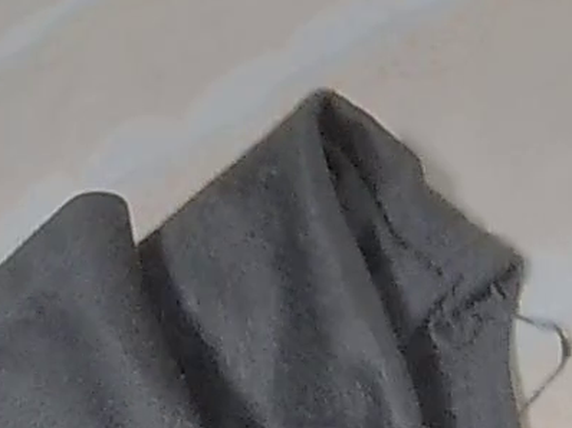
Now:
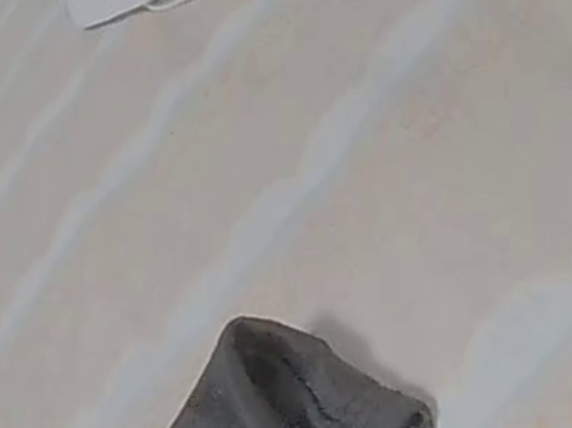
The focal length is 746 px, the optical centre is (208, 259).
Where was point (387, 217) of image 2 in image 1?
[506, 54]
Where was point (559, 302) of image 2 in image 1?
out of view
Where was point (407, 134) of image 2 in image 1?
out of view
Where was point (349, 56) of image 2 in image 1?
out of view
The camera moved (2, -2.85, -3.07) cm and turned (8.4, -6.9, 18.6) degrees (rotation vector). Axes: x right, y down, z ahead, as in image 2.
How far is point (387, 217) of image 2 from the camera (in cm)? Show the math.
Same point in image 1: (506, 54)
Lens distortion: too large to triangulate
Estimated depth ≈ 16.1 cm
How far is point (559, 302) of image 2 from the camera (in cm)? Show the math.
Same point in image 1: out of view, so can't triangulate
Estimated depth ≈ 12.4 cm
